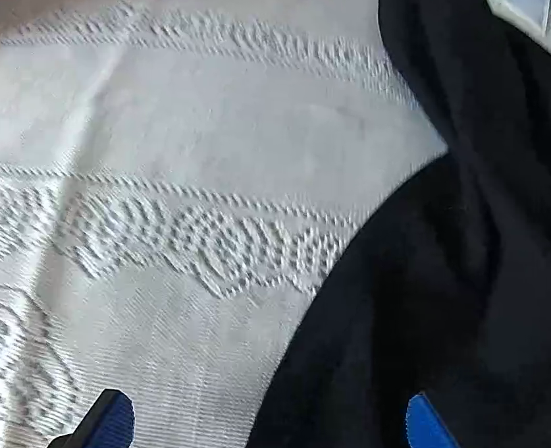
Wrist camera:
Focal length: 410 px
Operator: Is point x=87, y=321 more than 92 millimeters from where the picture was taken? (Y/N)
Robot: Y
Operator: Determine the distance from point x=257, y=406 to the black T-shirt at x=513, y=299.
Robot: 126 millimeters
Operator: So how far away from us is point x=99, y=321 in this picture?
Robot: 147 millimeters
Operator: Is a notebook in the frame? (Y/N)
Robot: N
